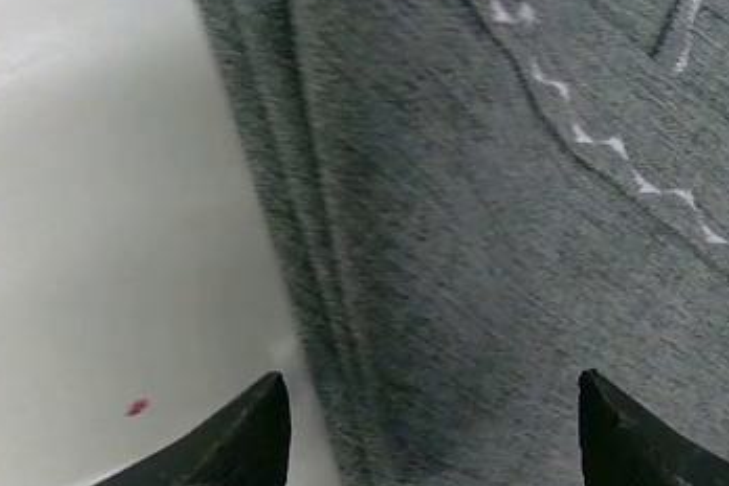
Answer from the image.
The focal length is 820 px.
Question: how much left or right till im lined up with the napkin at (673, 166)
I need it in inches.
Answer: right: 2.0in

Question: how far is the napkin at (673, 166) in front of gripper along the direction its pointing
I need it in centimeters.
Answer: 4.5cm

